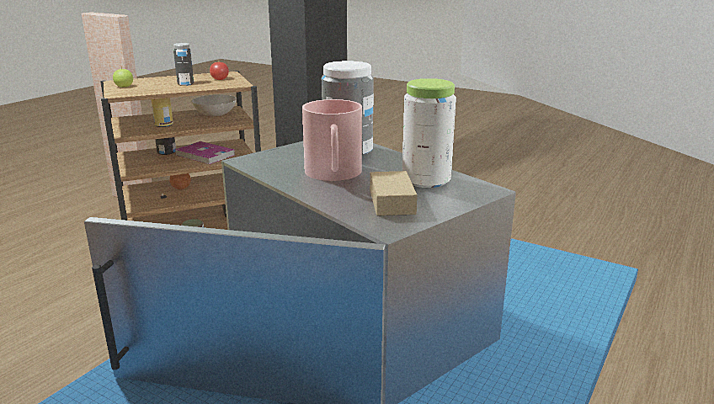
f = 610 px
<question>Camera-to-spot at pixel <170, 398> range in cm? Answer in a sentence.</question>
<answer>The range from the camera to the spot at pixel <170, 398> is 85.3 cm.</answer>
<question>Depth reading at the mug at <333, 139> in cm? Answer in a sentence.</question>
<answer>The distance from the camera to the mug at <333, 139> comes out to 86.6 cm.</answer>
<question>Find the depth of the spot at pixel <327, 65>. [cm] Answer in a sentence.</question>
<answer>The camera is separated from the spot at pixel <327, 65> by 100.0 cm.</answer>
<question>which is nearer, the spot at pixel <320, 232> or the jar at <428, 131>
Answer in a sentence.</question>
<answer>Of the two, the spot at pixel <320, 232> and the jar at <428, 131>, the one nearest the camera is the jar at <428, 131>.</answer>
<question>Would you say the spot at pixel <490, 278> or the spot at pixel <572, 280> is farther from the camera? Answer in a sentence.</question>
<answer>Comparing how far the spot at pixel <490, 278> and the spot at pixel <572, 280> are from the camera, the farther is the spot at pixel <572, 280>.</answer>
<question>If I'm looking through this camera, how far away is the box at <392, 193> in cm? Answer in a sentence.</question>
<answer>The depth at the box at <392, 193> is 80.3 cm.</answer>
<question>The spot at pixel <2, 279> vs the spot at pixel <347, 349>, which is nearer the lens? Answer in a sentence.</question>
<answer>Out of the spot at pixel <2, 279> and the spot at pixel <347, 349>, closest to the camera is the spot at pixel <347, 349>.</answer>
